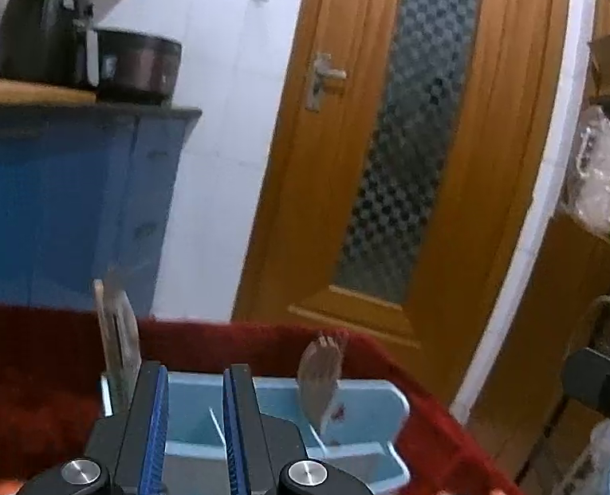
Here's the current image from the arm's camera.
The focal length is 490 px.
Question: Guess how far the point at (572, 55) is from the lens. Measure in feet. Number only.
Answer: 4.5

Question: Guess how far the point at (352, 216) is from the lens. Measure in feet. Number only.
Answer: 5.2

Question: Guess how far the light-blue utensil holder @ (356, 433) is from the lens. Measure in feet. Number only.
Answer: 1.1

Question: Guess how far the point at (461, 4) is from the lens. Measure in feet. Number only.
Answer: 4.5

Question: Guess how far the point at (104, 2) is from the lens. Measure in feet. Number only.
Answer: 4.9

Question: Guess how far the point at (148, 262) is from the lens. Measure in feet. Number only.
Answer: 5.2

Question: Estimate the real-world distance between the point at (468, 62) and the light-blue utensil holder @ (356, 433). Measure in feet. Number only.
Answer: 4.6

Question: Can you tell how far the point at (468, 62) is from the camera, in feet? Number only.
Answer: 4.7

